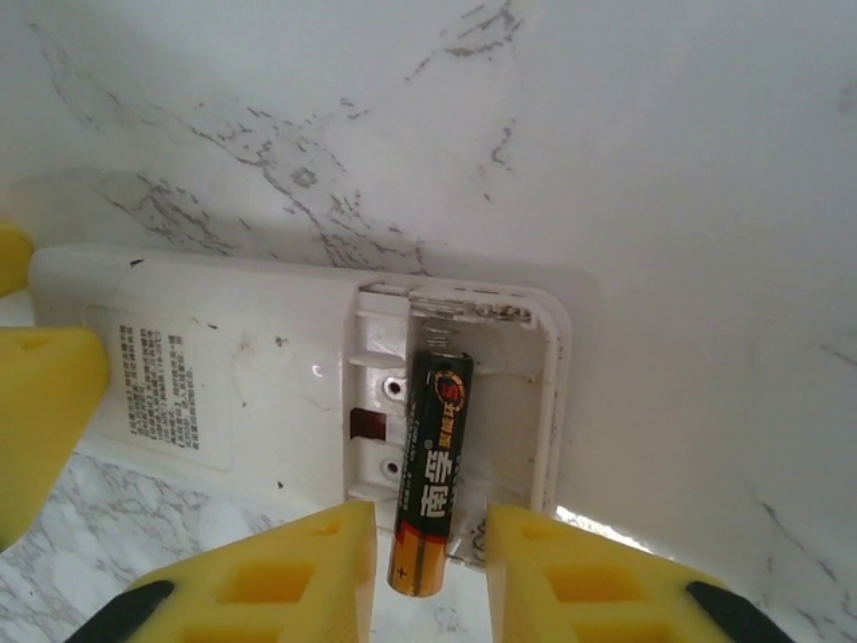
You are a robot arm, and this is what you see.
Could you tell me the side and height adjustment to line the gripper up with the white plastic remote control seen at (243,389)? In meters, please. Shift it 0.037m to the left and 0.018m up.
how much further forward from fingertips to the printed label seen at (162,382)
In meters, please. About 0.025m along the axis.
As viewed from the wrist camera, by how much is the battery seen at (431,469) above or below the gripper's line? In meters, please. That's 0.011m up, gripper frame.
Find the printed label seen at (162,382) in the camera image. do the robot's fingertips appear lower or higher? In the camera image, the robot's fingertips appear lower than the printed label seen at (162,382).
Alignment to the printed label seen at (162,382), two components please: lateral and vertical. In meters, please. 0.057m to the left and 0.015m up, roughly.
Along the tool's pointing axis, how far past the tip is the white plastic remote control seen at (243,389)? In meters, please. Around 0.018m forward.
